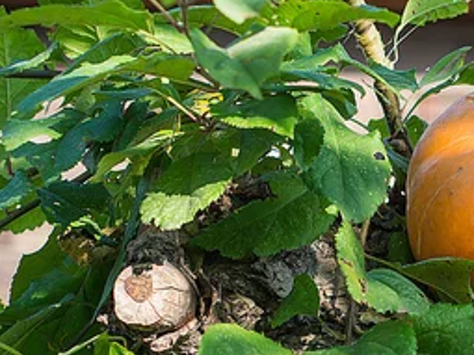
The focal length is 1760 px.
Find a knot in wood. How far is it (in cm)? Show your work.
Pixel: (155, 298)
Endpoints: (112, 296), (196, 300)
Span in the image = sqrt((196 - 112)^2 + (300 - 296)^2) = 84 px
True span ≈ 4.8 cm
Depth = focal length * true span / span in the image = 1760 * 4.8 / 84 = 100.6 cm
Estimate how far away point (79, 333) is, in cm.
110.0
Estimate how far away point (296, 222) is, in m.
1.01
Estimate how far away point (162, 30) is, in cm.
92.7
